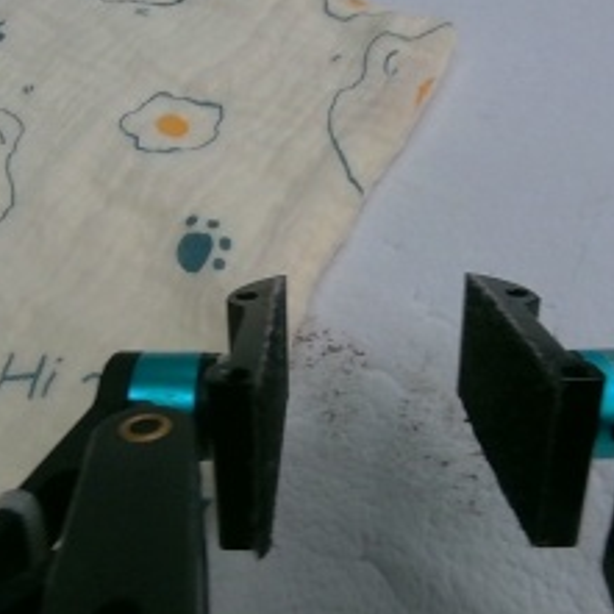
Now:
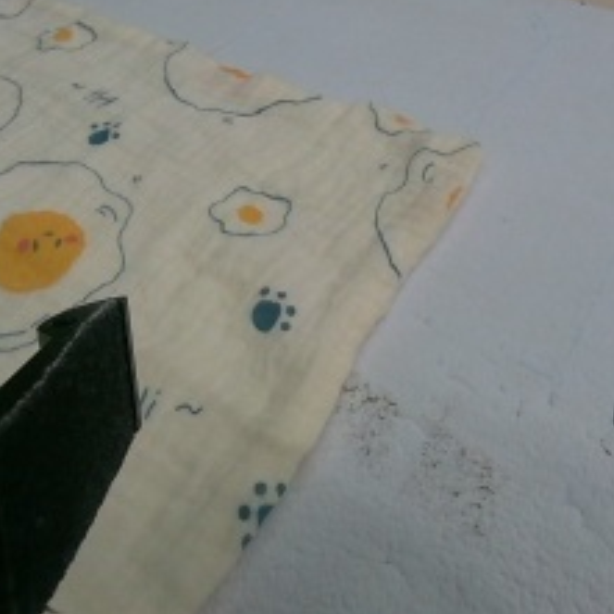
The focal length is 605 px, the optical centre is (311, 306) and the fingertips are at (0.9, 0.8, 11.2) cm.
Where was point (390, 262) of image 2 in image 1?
[348, 175]
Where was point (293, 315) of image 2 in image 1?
[228, 248]
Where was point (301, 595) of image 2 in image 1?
[254, 613]
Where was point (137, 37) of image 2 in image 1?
out of view
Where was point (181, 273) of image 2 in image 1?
[87, 204]
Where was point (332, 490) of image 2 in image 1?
[288, 470]
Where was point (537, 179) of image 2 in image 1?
[523, 64]
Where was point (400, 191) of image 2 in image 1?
[357, 86]
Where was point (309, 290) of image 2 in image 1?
[249, 216]
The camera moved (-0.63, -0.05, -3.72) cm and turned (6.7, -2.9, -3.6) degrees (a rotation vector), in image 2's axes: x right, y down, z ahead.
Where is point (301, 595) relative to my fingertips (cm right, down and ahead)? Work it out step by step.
Match in image 1: (254, 613)
Lens distortion: small
With the camera's turn undone = (254, 613) rotated by (-6.7, 2.9, 3.6) degrees = (259, 703)
Parallax in y = 703 - 595 = 108 px
Pixels from centre = 703 - 306 = 397 px
Depth = (focal length * move down - pixels from centre * move ahead) / parallax = (605 * (-0.05) - 397 * (-3.72)) / 108 = (-30.25 - (-1476.84)) / 108 = 1446.59 / 108 = 13.4 cm
Right of the camera = (x - centre x) * depth / focal length = (301 - 311) * 13.4 / 605 = -0.2 cm
Down from the camera = (y - centre y) * depth / focal length = (595 - 306) * 13.4 / 605 = 6.4 cm
From the fingertips = (right, down, depth) - fingertips = (-0.2, 6.4, 13.4) - (0.9, 0.8, 11.2) = (-1.1, 5.6, 2.2) cm
Between the fingers? no
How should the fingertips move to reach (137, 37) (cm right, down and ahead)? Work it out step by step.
Match in image 1: out of view, so can't triangulate
Depth by eye ≈ 31.0 cm
Right of the camera = (x - centre x) * depth / focal length = (137 - 311) * 31.0 / 605 = -8.9 cm
Down from the camera = (y - centre y) * depth / focal length = (37 - 306) * 31.0 / 605 = -13.8 cm
From the fingertips = (right, down, depth) - fingertips = (-8.9, -13.8, 31.0) - (0.9, 0.8, 11.2) = (-9.8, -14.6, 19.8) cm
Between the fingers? no
